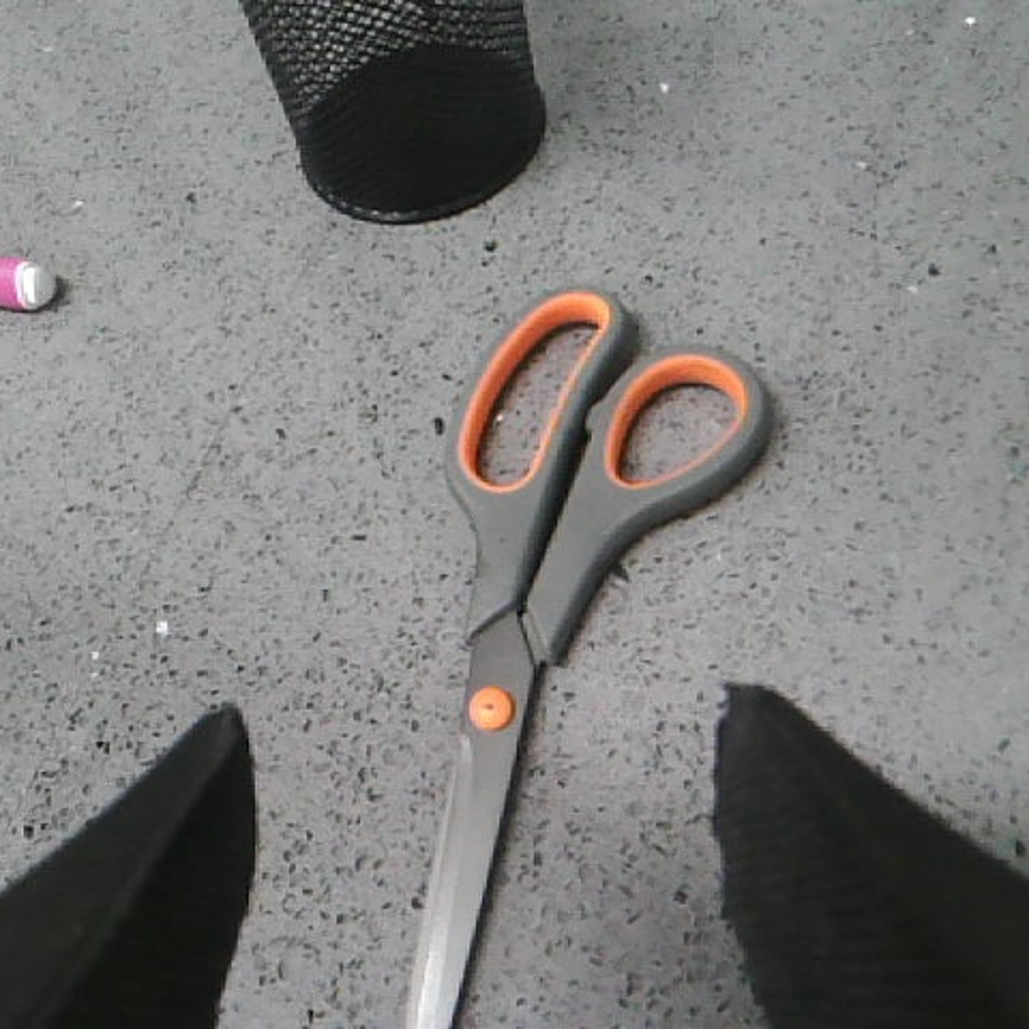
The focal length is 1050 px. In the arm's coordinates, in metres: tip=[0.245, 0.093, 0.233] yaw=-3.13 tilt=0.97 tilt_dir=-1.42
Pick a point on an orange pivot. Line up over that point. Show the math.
Orange pivot: pixel (494, 706)
Going straight down, the gripper lands at: (616, 967)
Offset right in the image ≈ -0.021 m
Offset up in the image ≈ 0.052 m
Image right, in the arm's axes = (cos(yaw), sin(yaw)) = (cos(-3.13), sin(-3.13)) = (-1.000, -0.012)
Image up, in the arm's axes = (-sin(yaw), cos(yaw)) = (0.012, -1.000)
Move = offset right × image right + offset up × image up = -0.021 × (-1.000, -0.012) + 0.052 × (0.012, -1.000) = (0.022, -0.052) m
New position = tip + move = (0.245, 0.093) + (0.022, -0.052) = (0.267, 0.041) m
Distance to move = √(0.022² + (-0.052)²) = 0.056 m
Already lined up (within 0.02 m)? 0.056 ≥ 0.02, so no
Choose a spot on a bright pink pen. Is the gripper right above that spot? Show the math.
Bright pink pen: pixel (13, 284)
Going straight down, the gripper lands at: (616, 967)
Offset right in the image ≈ -0.169 m
Offset up in the image ≈ 0.205 m
Image right, in the arm's axes = (cos(yaw), sin(yaw)) = (cos(-3.13), sin(-3.13)) = (-1.000, -0.012)
Image up, in the arm's axes = (-sin(yaw), cos(yaw)) = (0.012, -1.000)
Move = offset right × image right + offset up × image up = -0.169 × (-1.000, -0.012) + 0.205 × (0.012, -1.000) = (0.171, -0.203) m
New position = tip + move = (0.245, 0.093) + (0.171, -0.203) = (0.416, -0.110) m
Distance to move = √(0.171² + (-0.203)²) = 0.265 m
Lined up (within 0.02 m)? 0.265 ≥ 0.02, so no
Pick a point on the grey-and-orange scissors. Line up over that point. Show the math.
Grey-and-orange scissors: pixel (556, 526)
Going straight down, the gripper lands at: (616, 967)
Offset right in the image ≈ -0.005 m
Offset up in the image ≈ 0.098 m
Image right, in the arm's axes = (cos(yaw), sin(yaw)) = (cos(-3.13), sin(-3.13)) = (-1.000, -0.012)
Image up, in the arm's axes = (-sin(yaw), cos(yaw)) = (0.012, -1.000)
Move = offset right × image right + offset up × image up = -0.005 × (-1.000, -0.012) + 0.098 × (0.012, -1.000) = (0.006, -0.098) m
New position = tip + move = (0.245, 0.093) + (0.006, -0.098) = (0.251, -0.005) m
Distance to move = √(0.006² + (-0.098)²) = 0.098 m
Already lined up (within 0.02 m)? 0.098 ≥ 0.02, so no
